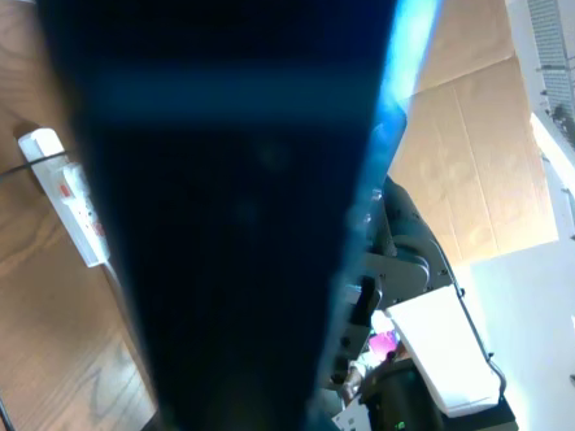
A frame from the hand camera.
**Please tell me the depth of the spot at <544, 300> as seen from the camera.**
3.84 m

**Measure the straight-line distance from the spot at <508, 278> to the spot at <543, 414>.**
1.44 m

**How much distance lies between the spot at <553, 51> and the spot at <44, 384>, point to point?**
3.69 m

**What's the camera's distance to the spot at <543, 414>?**
4.16 m

**Would you say the spot at <508, 278> is behind the spot at <453, 419>, depth-wise, from the camera's view? (Y/N)**
Y

**between the spot at <44, 384> and the spot at <566, 213> which is further from camera**
The spot at <566, 213>

**Is the gap between the camera and the spot at <553, 51> smaller than 7 m? (Y/N)**
Y

